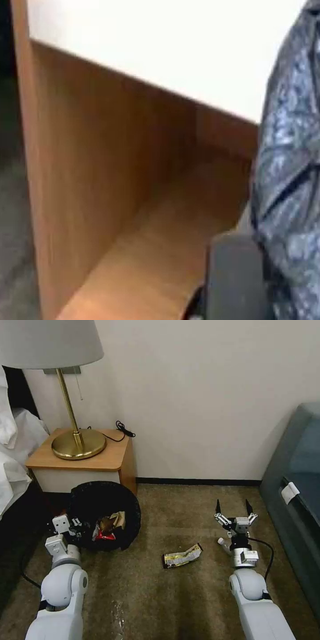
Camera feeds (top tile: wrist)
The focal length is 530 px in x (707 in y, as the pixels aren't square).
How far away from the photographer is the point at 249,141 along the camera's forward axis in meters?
0.705

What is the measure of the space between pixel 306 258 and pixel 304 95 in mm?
26

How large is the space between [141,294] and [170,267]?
4.3 centimetres

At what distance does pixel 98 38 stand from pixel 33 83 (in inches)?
3.83

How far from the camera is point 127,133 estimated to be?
553mm

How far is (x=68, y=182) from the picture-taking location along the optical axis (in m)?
0.480

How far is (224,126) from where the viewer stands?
710 mm

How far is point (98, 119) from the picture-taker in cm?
49.7

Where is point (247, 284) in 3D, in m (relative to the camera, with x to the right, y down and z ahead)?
(0.019, 0.020, 0.110)

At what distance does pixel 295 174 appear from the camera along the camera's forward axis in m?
0.097

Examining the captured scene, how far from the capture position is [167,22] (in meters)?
0.296

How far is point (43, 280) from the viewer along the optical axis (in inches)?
19.42

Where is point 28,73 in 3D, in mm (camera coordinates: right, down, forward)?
(-91, -45, 401)

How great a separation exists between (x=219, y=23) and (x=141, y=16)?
0.047 meters

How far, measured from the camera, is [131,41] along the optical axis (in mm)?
313

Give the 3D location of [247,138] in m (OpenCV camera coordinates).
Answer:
(0.118, -0.021, 0.702)
